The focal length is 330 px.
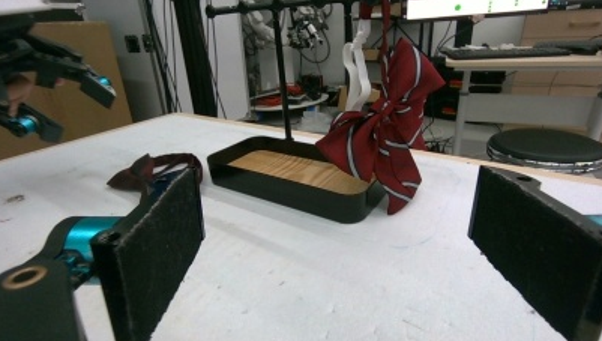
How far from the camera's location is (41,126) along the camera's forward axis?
312 millimetres

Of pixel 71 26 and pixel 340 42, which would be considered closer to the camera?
pixel 71 26

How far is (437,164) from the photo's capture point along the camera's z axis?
39.8cm

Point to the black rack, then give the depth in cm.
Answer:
(284,6), 32.5 cm

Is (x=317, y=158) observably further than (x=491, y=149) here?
No

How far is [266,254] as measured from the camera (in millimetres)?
261

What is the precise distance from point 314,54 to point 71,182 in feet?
10.44

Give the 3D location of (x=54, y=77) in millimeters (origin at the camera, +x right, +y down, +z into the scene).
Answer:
(-271, -102, 357)

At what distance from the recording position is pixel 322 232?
28.5 cm

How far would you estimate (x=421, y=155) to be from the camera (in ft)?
1.40

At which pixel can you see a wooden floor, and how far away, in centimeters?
[297,172], 37.9 centimeters

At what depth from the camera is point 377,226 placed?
0.29 metres

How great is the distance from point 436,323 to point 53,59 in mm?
437

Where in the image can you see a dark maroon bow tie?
(144,170)

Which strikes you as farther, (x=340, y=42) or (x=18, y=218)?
(x=340, y=42)

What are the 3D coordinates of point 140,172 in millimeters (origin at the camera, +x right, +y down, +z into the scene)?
(-188, 2, 380)

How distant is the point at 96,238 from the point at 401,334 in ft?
0.59

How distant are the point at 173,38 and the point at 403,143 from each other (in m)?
1.57

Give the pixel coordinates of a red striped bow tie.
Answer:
(382, 129)

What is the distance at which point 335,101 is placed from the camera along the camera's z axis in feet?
10.35

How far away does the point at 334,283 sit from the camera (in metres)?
0.23
